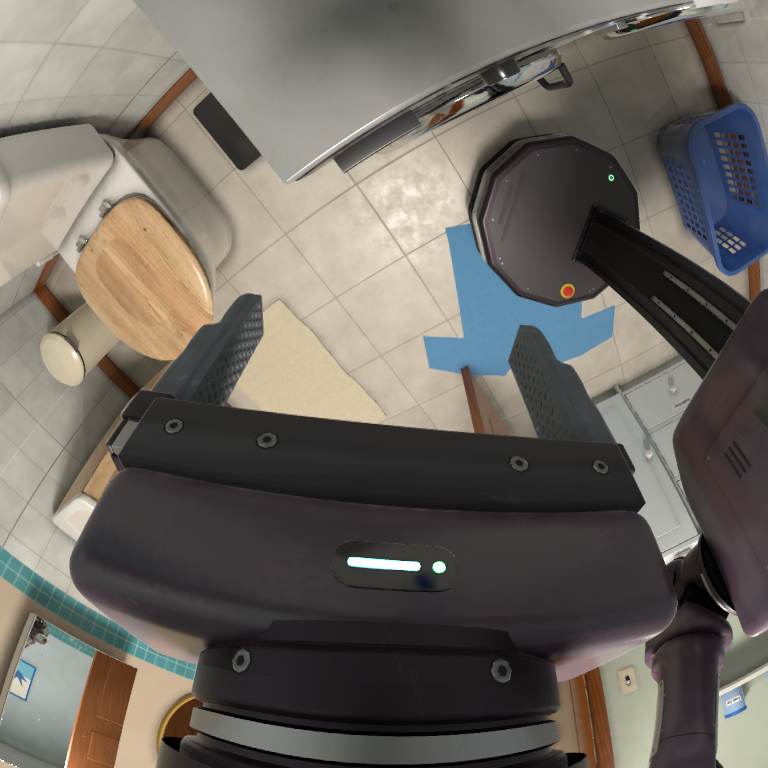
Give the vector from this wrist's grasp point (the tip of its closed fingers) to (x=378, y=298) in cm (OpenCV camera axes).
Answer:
(-2.3, -28.8, 121.2)

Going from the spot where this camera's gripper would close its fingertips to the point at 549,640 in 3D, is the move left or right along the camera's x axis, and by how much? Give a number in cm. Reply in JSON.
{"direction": "right", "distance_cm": 2.2}

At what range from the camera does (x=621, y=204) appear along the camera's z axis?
2.860 ft

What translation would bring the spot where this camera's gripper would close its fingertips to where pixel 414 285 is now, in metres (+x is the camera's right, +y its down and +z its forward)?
(0.107, -0.328, 1.177)

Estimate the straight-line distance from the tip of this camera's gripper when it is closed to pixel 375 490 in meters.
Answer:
0.106

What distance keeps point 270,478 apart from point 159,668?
5.799ft

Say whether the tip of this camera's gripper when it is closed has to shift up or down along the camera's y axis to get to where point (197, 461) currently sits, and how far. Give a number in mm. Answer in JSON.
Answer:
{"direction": "down", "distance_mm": 39}

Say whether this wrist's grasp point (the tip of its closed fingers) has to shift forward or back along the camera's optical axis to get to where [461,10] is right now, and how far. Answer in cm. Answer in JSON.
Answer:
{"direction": "forward", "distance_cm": 9.3}

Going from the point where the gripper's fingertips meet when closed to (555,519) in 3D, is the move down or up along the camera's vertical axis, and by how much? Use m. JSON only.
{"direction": "down", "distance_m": 0.049}

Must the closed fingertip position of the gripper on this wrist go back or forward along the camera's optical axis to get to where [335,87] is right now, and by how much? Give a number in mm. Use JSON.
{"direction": "forward", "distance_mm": 154}

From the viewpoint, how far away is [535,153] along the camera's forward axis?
82.0 cm

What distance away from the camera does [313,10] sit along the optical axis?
259 millimetres

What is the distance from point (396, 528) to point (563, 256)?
113.4cm

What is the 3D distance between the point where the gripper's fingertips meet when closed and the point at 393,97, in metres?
0.318

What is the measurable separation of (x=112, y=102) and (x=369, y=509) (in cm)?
123.4

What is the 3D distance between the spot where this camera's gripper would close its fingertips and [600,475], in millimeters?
109

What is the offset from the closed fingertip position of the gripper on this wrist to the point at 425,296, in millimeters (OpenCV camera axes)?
(148, -294, 1201)

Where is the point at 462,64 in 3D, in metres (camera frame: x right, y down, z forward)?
(0.082, -0.332, 0.295)

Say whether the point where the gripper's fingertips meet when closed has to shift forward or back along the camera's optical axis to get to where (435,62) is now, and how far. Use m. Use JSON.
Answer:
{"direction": "forward", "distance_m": 0.134}

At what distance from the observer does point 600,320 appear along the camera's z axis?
1380 millimetres
